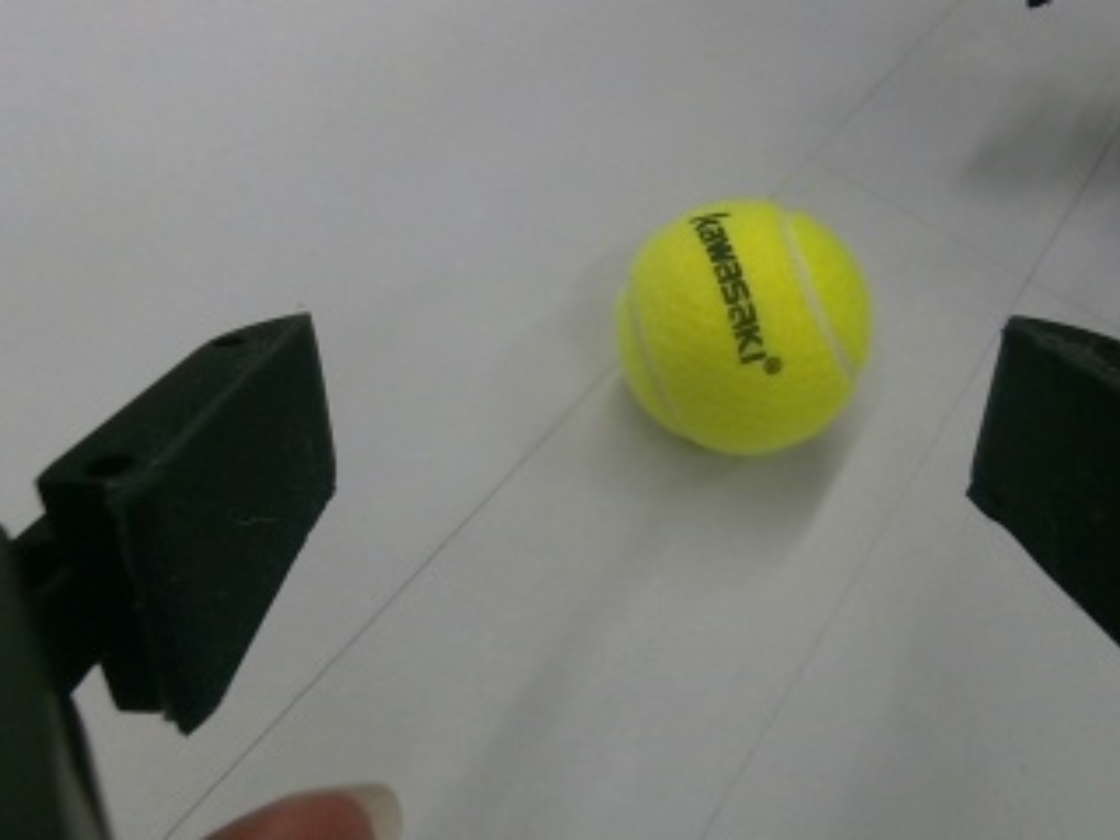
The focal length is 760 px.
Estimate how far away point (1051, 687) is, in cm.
19.6
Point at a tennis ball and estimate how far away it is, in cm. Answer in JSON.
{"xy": [743, 306], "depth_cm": 17.4}
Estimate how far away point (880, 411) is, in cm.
23.7
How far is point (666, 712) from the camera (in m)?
0.183
